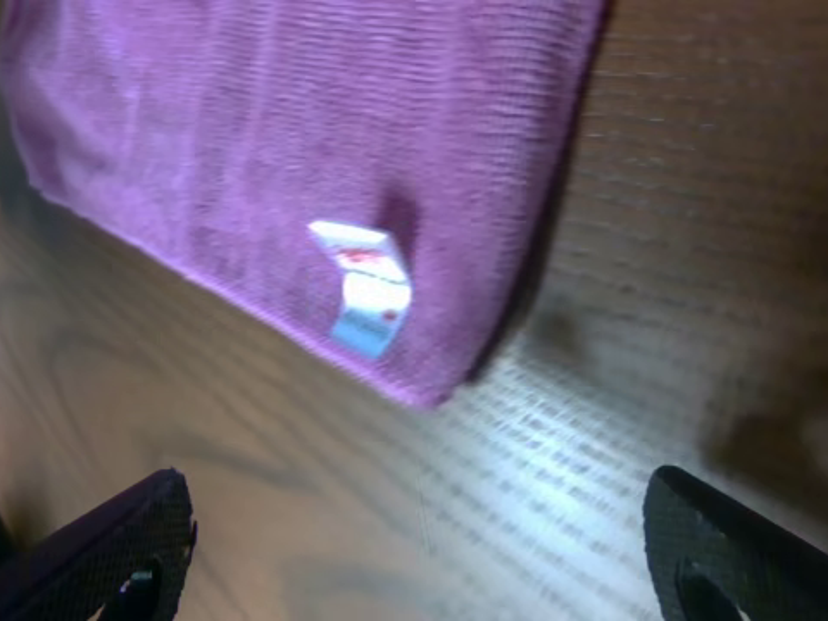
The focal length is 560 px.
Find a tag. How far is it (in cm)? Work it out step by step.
Pixel: (359, 249)
Opposite edges: (354, 227), (380, 354)
Span in pixels = √((380 - 354)² + (354 - 227)²) = 130 px
Physical span ≈ 3.1 cm
Depth = focal length · physical span / span in pixels = 560 · 3.1 / 130 = 13.4 cm
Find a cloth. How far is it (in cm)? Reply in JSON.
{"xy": [226, 119], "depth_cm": 16.9}
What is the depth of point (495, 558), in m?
0.134
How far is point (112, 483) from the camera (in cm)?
26.5
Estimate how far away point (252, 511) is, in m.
0.195
